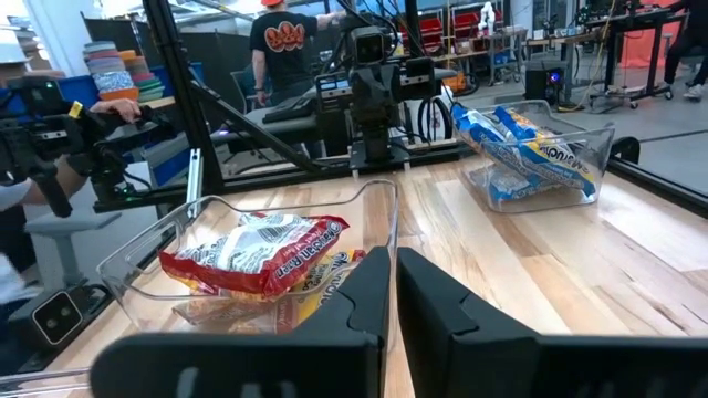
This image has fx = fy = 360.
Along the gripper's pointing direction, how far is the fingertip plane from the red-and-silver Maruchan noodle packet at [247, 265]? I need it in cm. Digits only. 12.8
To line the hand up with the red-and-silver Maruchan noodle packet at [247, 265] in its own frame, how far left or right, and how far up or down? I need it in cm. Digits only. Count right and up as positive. -8.9, -7.5
